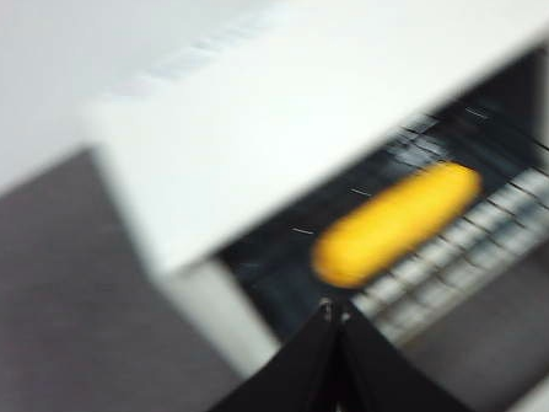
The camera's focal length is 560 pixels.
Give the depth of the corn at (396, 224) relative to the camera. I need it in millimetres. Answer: about 390 millimetres
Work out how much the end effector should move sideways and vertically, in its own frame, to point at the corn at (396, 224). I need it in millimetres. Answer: right 40 millimetres, down 78 millimetres
